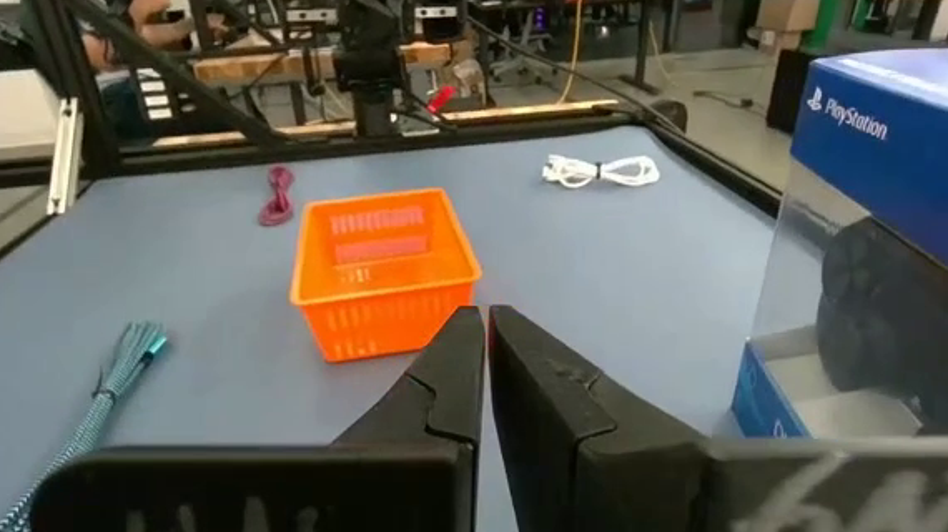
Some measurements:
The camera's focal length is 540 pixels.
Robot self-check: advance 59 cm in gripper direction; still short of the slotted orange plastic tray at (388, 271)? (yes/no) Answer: No
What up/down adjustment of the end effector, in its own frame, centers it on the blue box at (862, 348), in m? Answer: 0.048 m down
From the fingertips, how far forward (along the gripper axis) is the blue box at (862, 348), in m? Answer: Approx. 0.071 m
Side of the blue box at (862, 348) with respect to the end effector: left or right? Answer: Right
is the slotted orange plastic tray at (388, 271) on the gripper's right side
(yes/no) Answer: No
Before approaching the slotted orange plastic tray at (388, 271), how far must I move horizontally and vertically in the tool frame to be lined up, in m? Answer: 0.055 m left / 0.119 m down
